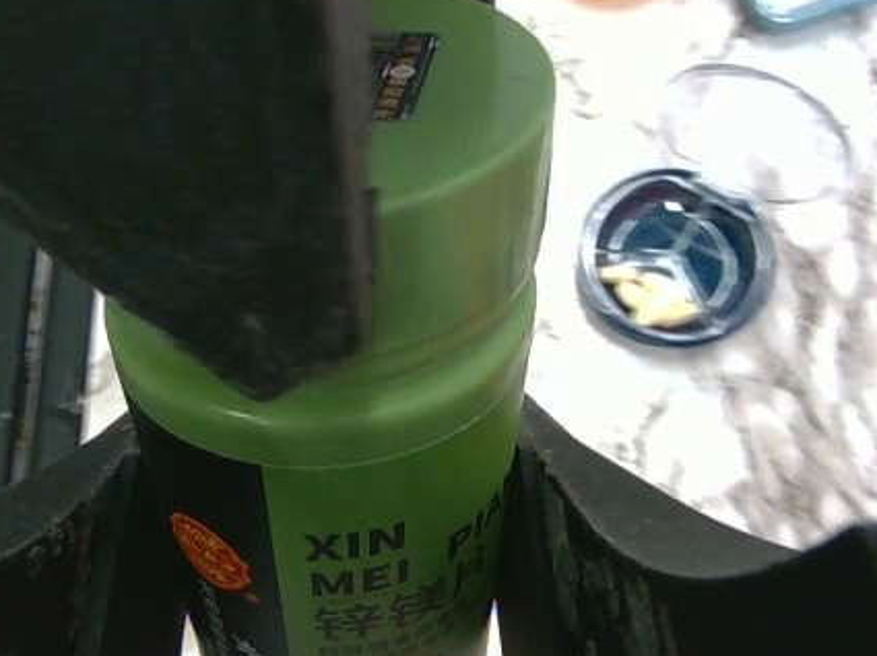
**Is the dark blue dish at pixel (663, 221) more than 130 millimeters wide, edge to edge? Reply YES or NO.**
NO.

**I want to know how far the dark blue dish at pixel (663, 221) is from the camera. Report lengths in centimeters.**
33.2 centimeters.

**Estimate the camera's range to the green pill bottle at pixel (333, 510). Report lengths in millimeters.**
82 millimeters.

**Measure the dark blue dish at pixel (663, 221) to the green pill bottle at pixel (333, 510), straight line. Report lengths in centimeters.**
28.2 centimeters.

